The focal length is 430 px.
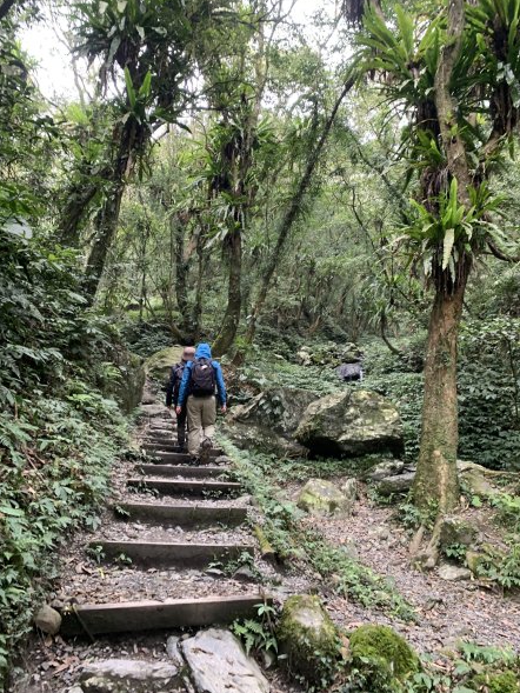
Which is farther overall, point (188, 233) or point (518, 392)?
point (188, 233)

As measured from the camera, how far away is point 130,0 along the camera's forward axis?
6.69 metres

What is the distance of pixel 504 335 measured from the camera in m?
6.75

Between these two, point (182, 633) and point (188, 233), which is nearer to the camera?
point (182, 633)

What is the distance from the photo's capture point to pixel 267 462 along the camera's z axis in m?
6.74

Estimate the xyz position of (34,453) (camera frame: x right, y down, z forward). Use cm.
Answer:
(-177, 84, 338)

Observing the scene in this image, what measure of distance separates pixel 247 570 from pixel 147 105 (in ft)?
23.1

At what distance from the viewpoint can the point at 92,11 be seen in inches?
276

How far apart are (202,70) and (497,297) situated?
24.3ft

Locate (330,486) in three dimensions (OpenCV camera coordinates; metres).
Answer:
(0.94, 1.89, 5.81)

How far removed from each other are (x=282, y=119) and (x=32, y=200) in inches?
416

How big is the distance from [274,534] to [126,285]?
22.7 feet

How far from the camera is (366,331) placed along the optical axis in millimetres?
21374

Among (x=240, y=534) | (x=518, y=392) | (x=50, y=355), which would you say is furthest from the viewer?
(x=518, y=392)

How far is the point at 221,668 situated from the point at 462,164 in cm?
588

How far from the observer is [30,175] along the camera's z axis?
21.8 ft

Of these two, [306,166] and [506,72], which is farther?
[306,166]

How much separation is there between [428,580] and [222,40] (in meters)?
9.21

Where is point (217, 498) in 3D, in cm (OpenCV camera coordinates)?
(-46, 162, 460)

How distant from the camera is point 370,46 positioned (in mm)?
6701

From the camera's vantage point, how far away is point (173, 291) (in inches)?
614

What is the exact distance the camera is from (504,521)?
15.6 feet

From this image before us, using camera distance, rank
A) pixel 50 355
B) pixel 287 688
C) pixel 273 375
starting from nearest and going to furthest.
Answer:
1. pixel 287 688
2. pixel 50 355
3. pixel 273 375
